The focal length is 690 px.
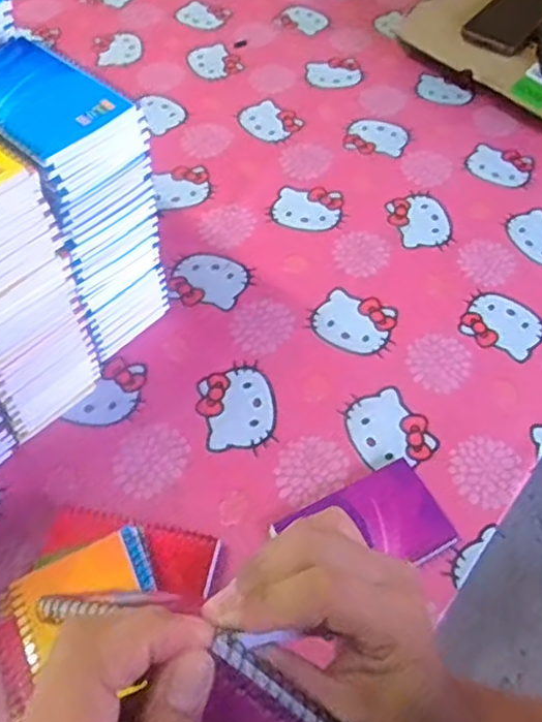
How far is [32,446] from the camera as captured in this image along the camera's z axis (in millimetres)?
624

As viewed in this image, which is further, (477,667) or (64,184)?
(477,667)

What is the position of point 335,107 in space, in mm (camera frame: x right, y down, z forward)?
(88, -344, 902)

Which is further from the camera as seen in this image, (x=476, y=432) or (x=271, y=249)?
(x=271, y=249)

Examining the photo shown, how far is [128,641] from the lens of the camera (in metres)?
0.233

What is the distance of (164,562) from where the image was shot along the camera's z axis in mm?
544

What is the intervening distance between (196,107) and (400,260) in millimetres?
360

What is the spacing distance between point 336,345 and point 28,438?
29.8 cm

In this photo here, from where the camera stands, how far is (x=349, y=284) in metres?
0.731

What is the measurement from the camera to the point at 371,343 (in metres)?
0.689

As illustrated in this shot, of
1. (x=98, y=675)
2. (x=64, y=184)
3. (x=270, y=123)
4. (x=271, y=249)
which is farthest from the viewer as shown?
(x=270, y=123)

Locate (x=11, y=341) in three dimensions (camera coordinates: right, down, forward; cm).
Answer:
(-19.7, -1.6, 53.2)

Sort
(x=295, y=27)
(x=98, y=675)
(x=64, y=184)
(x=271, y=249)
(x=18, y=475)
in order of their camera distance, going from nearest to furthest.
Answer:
(x=98, y=675) → (x=64, y=184) → (x=18, y=475) → (x=271, y=249) → (x=295, y=27)

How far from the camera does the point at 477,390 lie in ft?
2.171

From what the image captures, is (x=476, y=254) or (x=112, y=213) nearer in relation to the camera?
(x=112, y=213)

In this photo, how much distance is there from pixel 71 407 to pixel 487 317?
423mm

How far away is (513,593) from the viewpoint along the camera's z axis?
4.856 ft

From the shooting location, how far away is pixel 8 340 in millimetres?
530

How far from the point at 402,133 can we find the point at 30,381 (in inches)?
22.04

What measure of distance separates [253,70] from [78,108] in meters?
0.532

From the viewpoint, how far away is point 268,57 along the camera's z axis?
0.959 metres

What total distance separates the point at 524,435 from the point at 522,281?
7.37 inches

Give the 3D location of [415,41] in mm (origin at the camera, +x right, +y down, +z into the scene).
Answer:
(202, -448, 917)
